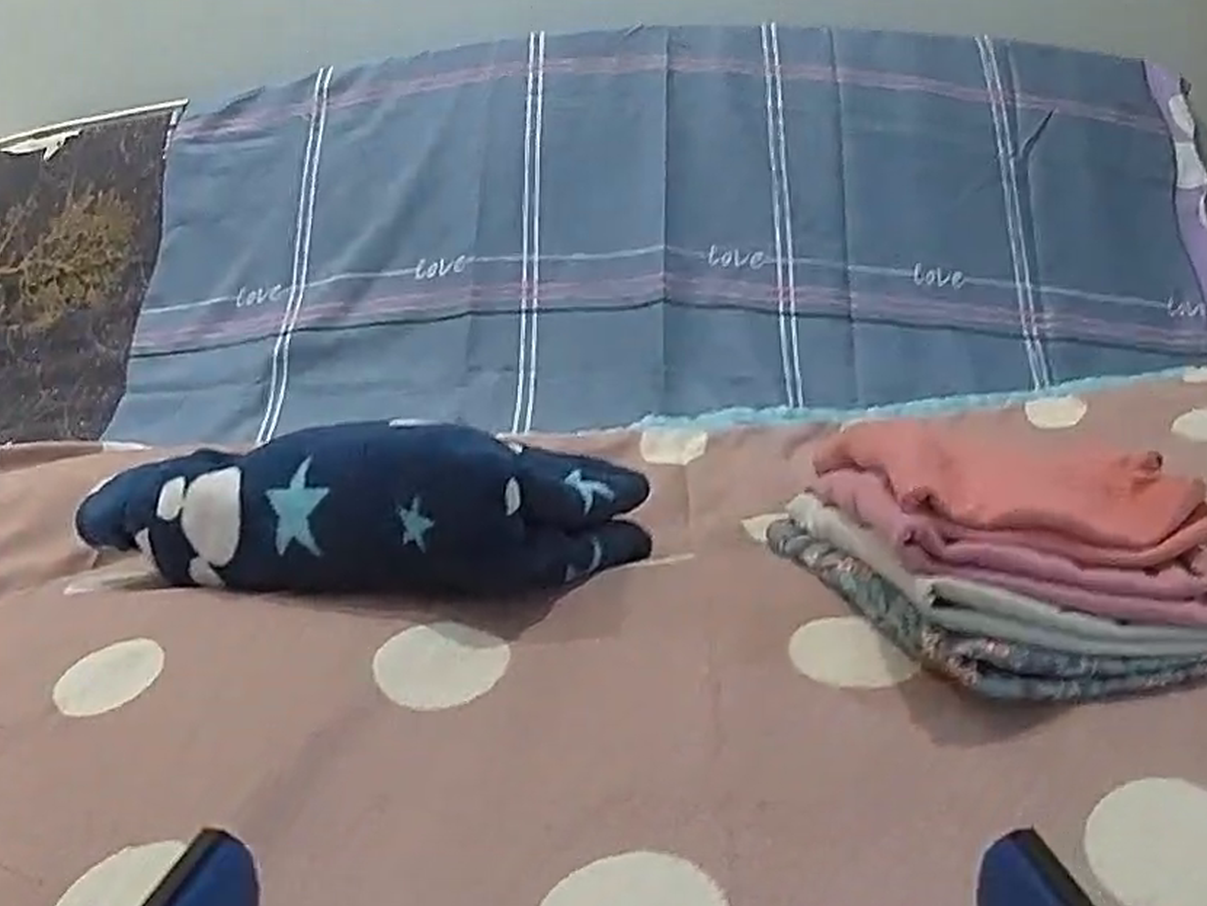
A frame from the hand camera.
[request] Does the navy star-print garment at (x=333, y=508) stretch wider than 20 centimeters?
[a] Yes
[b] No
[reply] b
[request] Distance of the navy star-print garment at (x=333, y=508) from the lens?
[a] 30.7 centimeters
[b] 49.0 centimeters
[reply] b
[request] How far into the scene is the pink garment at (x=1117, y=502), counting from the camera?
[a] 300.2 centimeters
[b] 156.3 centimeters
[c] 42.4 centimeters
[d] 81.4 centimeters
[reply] c
